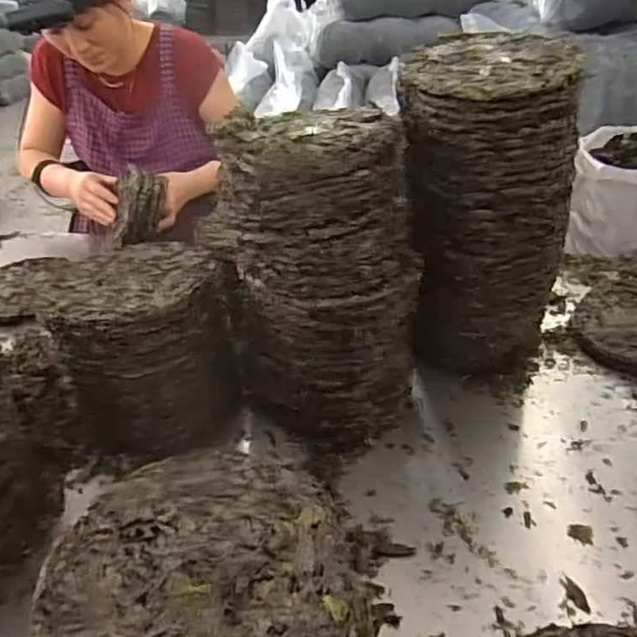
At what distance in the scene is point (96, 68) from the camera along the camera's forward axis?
107.3 centimetres

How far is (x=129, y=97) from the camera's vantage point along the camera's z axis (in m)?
1.161

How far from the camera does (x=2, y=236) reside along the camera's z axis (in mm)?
1245

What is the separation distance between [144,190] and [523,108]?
2.118 ft

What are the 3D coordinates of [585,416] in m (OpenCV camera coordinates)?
(0.366, 0.131, 0.805)

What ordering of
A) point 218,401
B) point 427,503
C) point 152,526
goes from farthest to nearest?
point 218,401 > point 427,503 > point 152,526

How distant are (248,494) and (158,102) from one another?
0.977m

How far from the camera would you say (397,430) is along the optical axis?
81.5cm

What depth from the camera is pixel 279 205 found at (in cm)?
57.9

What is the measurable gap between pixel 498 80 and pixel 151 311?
444 mm

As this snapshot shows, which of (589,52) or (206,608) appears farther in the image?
(589,52)

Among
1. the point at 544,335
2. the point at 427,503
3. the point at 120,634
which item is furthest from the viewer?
the point at 544,335

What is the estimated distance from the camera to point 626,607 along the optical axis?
0.592 m

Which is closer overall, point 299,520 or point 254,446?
point 299,520

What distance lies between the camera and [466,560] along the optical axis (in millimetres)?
630

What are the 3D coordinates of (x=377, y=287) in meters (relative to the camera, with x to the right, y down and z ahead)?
(0.064, -0.035, 0.622)

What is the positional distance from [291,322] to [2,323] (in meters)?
0.595

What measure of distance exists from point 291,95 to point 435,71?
1.585 meters

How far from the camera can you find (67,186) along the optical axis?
3.793 ft

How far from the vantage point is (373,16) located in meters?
2.562

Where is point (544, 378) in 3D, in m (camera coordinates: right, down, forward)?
(0.332, 0.086, 0.856)

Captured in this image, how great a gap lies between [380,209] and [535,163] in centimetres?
17.9

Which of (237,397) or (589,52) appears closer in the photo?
(237,397)
